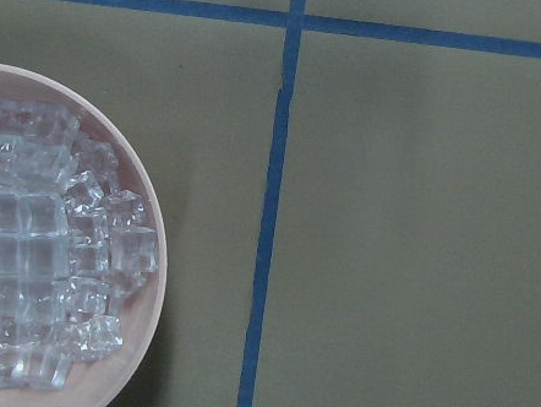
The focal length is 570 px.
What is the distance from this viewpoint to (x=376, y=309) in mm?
384

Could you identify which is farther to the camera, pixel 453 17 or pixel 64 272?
pixel 453 17

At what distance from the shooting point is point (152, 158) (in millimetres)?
374

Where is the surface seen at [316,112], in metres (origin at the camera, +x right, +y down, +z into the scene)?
(0.030, -0.061, 0.377)

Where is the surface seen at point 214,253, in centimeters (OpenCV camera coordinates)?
(-3.7, 3.3, 37.8)

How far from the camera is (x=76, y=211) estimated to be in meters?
0.321

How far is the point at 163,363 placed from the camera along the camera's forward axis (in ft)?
1.246

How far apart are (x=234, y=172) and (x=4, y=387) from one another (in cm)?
19.2

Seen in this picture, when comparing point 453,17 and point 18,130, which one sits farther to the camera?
point 453,17

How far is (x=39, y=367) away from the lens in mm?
324

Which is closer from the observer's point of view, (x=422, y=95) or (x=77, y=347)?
(x=77, y=347)

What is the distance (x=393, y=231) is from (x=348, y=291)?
5.0 cm

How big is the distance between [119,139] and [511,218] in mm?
261

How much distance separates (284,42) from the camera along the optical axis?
1.227ft

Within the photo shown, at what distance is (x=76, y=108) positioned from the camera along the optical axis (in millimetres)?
291

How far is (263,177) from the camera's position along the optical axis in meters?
0.377

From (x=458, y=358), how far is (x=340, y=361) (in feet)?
0.255

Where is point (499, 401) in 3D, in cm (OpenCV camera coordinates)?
(15.2, 13.1, 39.0)

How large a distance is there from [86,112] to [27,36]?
12.5cm

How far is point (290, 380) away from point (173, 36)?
0.243 meters

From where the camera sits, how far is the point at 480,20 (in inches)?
14.91
